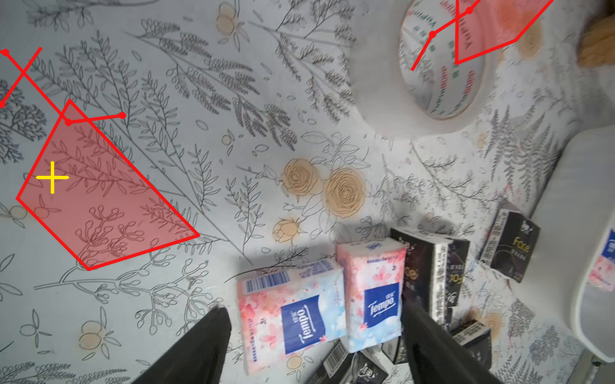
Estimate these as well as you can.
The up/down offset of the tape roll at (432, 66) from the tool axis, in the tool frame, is 0.095 m up.
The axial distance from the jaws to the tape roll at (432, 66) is 0.159 m.
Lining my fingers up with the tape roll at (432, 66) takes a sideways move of 0.109 m to the right.
